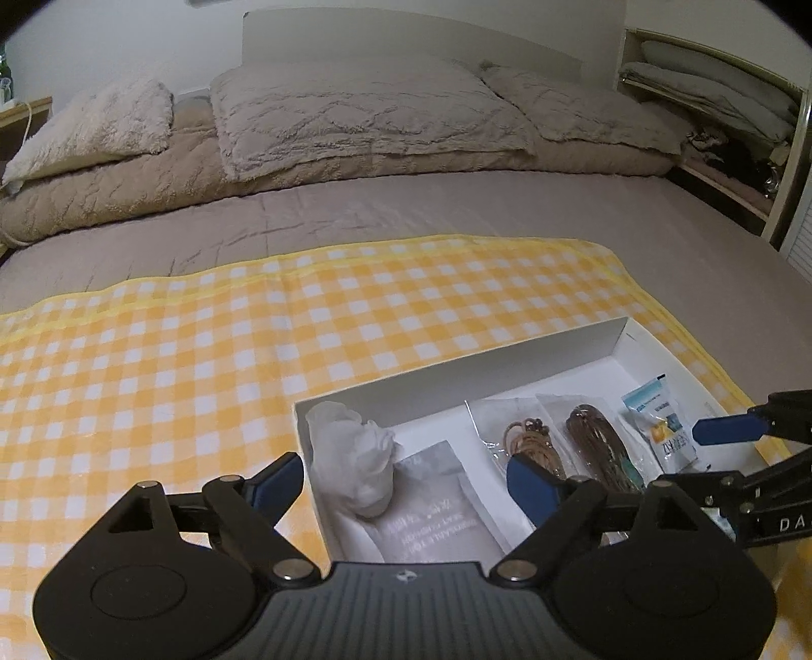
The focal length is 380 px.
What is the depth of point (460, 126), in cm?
70.1
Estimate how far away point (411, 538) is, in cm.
19.6
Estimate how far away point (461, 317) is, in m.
0.37
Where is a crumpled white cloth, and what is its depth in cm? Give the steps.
Pixel: (356, 452)
Endpoints: (311, 460), (394, 460)
Size in the image = 394 - 311 = 83 px
Actual size ~ 4.4 cm
Depth = focal length * actual size / size in the image = 380 * 4.4 / 83 = 20.1 cm
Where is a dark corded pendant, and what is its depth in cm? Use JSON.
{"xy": [599, 447], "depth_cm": 25.2}
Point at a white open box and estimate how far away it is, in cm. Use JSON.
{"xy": [457, 378], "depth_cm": 27.2}
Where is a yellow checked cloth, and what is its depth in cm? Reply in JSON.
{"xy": [203, 345], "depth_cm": 31.9}
